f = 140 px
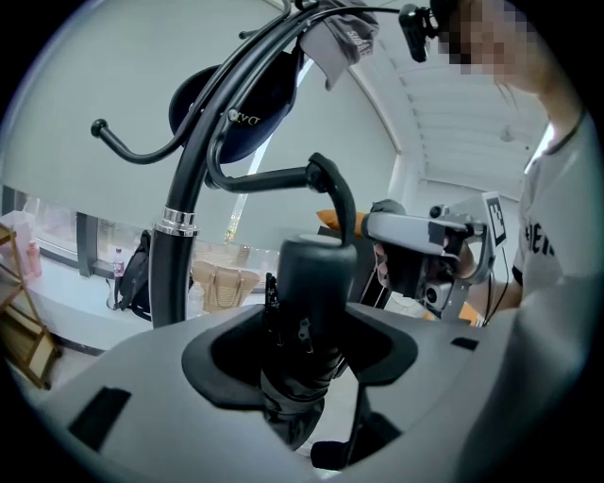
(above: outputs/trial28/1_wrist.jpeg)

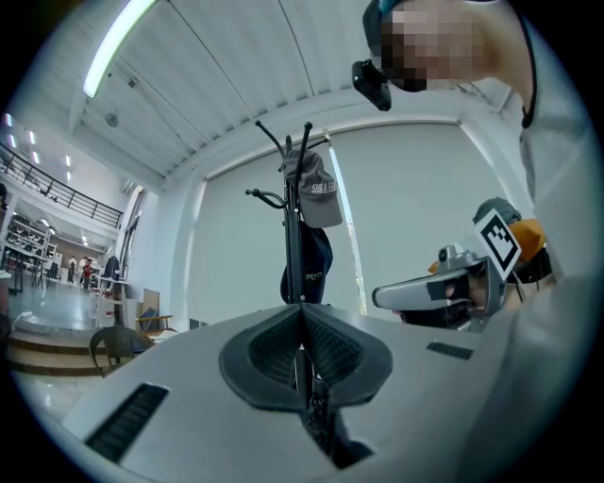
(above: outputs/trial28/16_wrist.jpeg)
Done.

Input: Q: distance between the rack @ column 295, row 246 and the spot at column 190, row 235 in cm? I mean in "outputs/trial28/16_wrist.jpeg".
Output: Roughly 171 cm in a straight line.
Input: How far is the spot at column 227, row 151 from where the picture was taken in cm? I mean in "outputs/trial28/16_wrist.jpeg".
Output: That's 150 cm.
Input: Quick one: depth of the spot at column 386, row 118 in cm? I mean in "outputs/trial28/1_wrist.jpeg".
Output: Roughly 125 cm.
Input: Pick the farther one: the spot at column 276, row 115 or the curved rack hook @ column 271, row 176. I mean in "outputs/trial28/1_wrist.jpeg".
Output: The spot at column 276, row 115 is more distant.
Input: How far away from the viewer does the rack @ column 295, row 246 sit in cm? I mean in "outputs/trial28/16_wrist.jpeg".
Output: 39 cm, roughly.
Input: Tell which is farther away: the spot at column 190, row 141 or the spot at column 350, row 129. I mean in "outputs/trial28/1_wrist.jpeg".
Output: It would be the spot at column 350, row 129.
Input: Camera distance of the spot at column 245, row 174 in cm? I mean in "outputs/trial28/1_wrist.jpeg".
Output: Roughly 69 cm from the viewpoint.
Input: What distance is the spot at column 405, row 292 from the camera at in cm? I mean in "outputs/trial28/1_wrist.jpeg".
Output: Approximately 15 cm.
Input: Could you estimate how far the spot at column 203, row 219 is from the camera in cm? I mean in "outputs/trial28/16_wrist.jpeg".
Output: Somewhere near 153 cm.
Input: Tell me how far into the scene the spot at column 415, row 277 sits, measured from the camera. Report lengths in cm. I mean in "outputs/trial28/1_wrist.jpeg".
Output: Somewhere near 14 cm.
